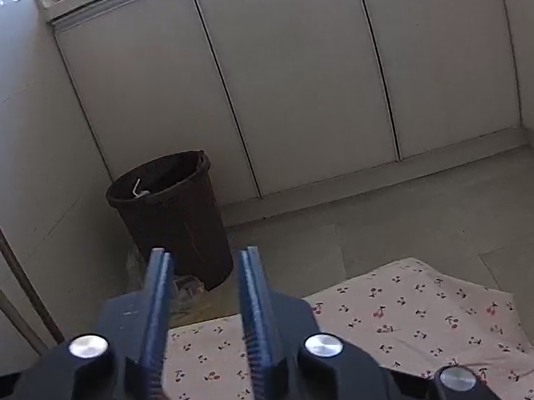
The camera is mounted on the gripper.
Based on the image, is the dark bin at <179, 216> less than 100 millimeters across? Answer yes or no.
no
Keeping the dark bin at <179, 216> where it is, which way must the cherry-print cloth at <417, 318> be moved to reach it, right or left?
left
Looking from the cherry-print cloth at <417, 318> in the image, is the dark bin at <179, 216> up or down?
up
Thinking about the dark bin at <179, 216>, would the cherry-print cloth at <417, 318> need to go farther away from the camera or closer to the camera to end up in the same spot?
farther
